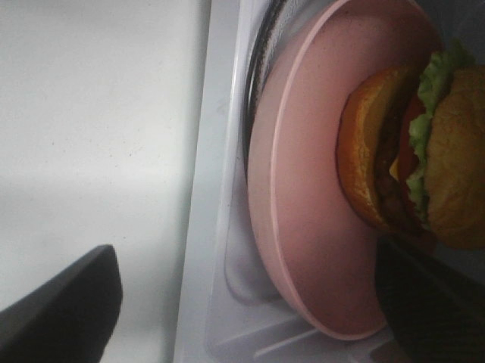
how much to move the arm left or right and up or down so it lines up with the burger at x=424, y=144
(in millimeters) Return JSON. Count right and up as positive.
Answer: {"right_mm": 93, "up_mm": 15}
How far is the round pink plate at x=303, y=190 beyond where the jaws currently end, along the gripper axis (millimeters)? Return JSON.
Answer: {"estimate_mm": 103}
Would the hand remain short of the burger at x=424, y=144 following a 40 millimetres forward move along its axis? Return JSON.
Answer: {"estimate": true}
Which way, and how far, should the hand shift sideways to be centered on the round pink plate at x=303, y=190 (millimeters)? Return JSON. Positive means right.
Answer: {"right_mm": 38}
